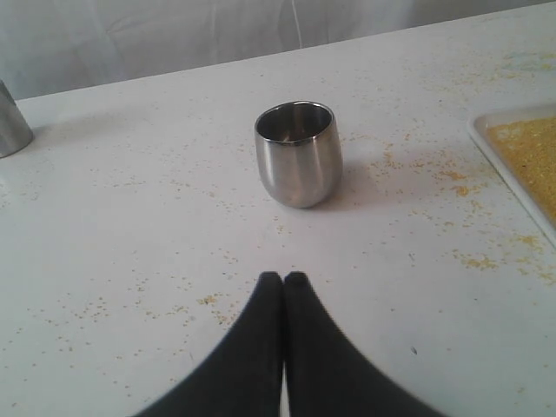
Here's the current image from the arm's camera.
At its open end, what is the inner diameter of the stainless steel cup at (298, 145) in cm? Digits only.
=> 6.4
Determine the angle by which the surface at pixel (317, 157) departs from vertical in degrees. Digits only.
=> 3
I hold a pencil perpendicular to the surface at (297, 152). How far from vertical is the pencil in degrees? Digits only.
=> 85
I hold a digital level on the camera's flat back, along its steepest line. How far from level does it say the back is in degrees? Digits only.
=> 50
